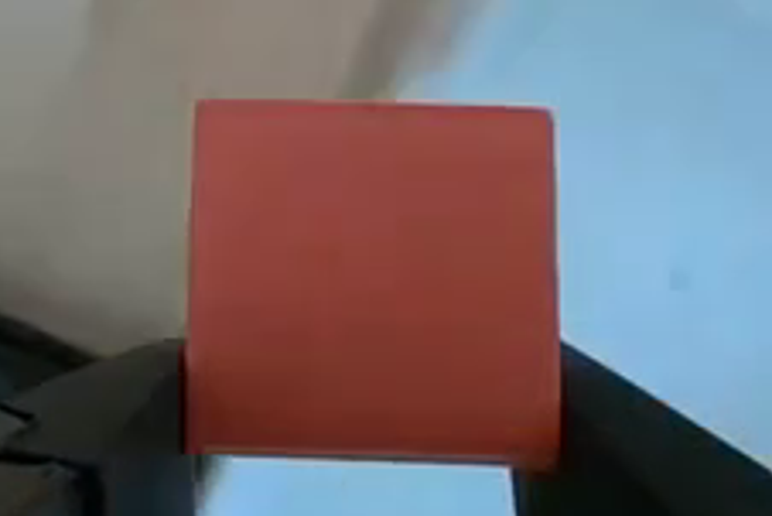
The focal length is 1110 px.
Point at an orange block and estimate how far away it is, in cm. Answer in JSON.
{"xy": [374, 268], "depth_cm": 8.7}
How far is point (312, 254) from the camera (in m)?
0.088
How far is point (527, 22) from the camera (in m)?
0.240
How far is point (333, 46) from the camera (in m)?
0.241
